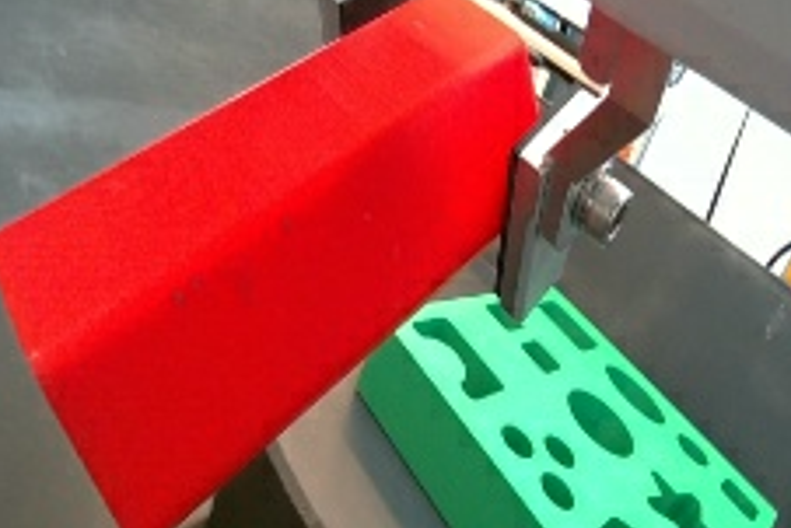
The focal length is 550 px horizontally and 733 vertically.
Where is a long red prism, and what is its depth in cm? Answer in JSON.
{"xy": [187, 302], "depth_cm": 8.5}
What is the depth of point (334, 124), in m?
0.101
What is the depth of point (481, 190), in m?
0.119
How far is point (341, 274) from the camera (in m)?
0.102
